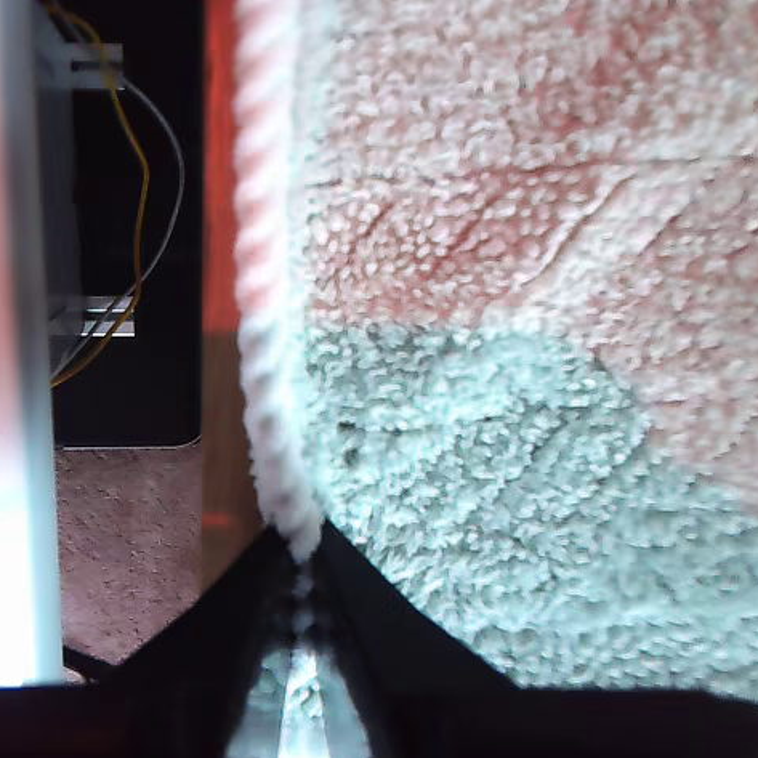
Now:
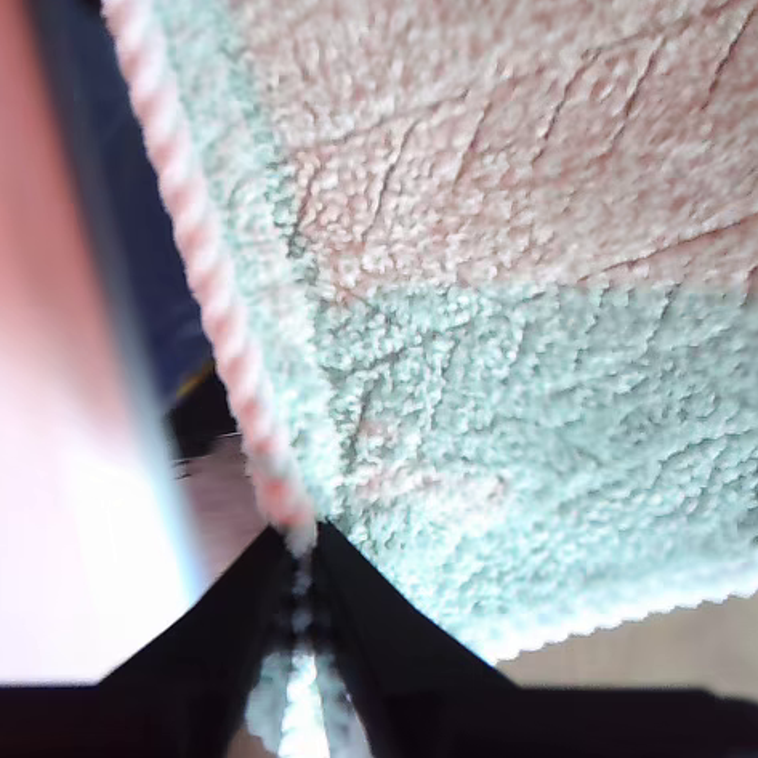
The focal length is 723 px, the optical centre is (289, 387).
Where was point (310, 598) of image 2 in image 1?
on the gripper
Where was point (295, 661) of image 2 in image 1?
moved
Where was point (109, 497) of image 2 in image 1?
out of view
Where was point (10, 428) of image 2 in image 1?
out of view
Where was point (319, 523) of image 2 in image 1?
on the gripper
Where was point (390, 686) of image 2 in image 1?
on the gripper
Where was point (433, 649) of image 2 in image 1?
on the gripper
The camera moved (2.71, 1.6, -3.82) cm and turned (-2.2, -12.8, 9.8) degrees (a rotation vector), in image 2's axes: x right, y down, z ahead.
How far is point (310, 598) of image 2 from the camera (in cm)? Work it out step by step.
Same point in image 1: it moves with the camera, so can't triangulate
Depth ≈ 11.5 cm
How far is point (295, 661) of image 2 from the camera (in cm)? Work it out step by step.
Same point in image 1: it moved, so can't triangulate
Depth ≈ 12.0 cm
